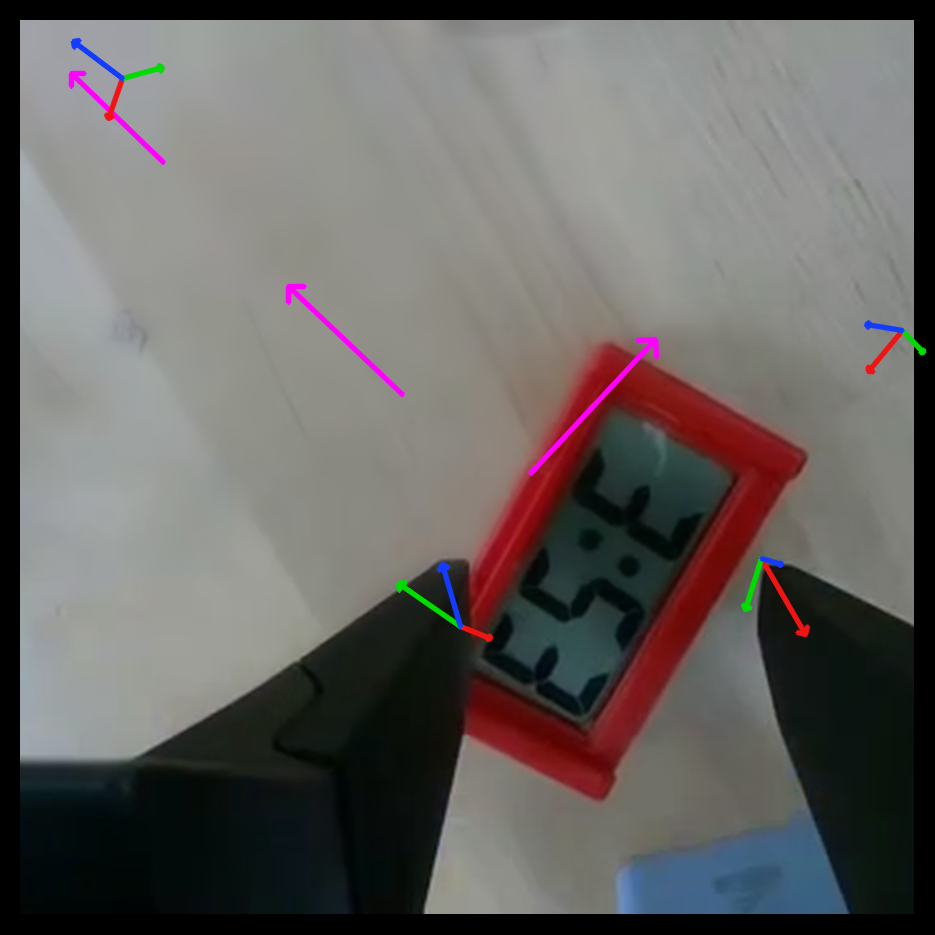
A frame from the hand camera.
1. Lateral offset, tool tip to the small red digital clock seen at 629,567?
0.002 m to the right
